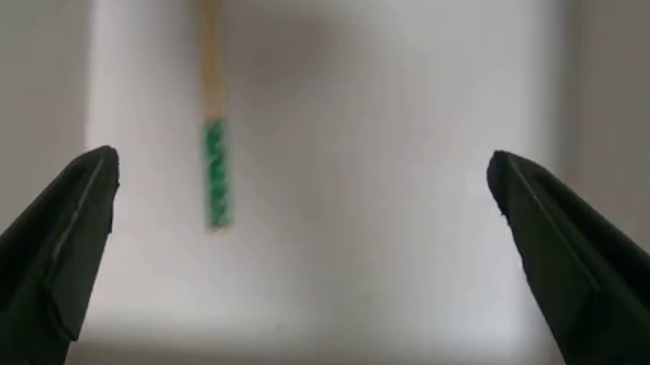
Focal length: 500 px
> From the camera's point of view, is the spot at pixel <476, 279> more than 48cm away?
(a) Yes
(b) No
(b) No
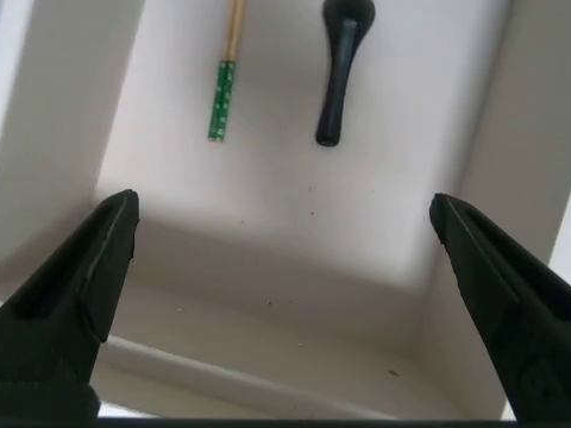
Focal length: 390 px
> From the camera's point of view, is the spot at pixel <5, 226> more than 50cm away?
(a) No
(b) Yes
(a) No
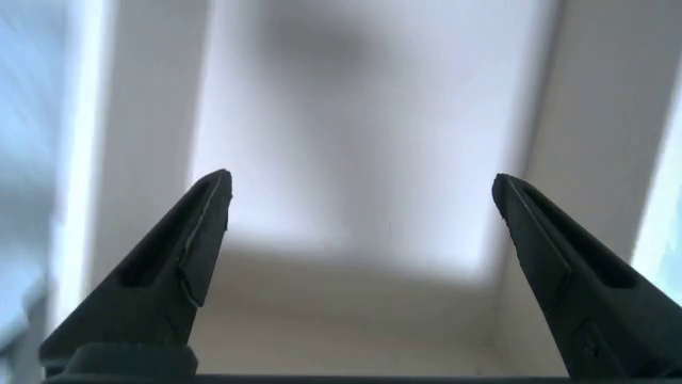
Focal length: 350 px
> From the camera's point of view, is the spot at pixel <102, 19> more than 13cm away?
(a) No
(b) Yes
(b) Yes
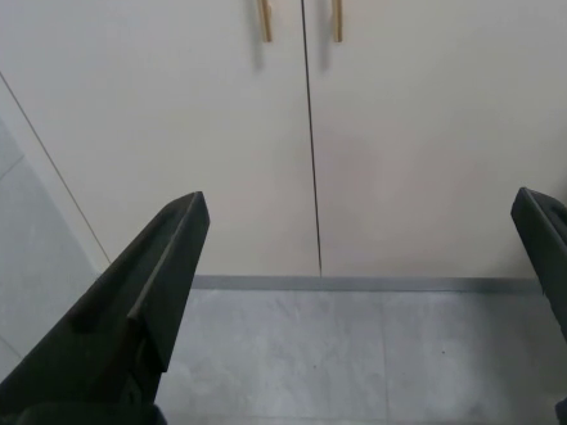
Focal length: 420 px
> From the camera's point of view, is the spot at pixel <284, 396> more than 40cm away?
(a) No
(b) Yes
(b) Yes
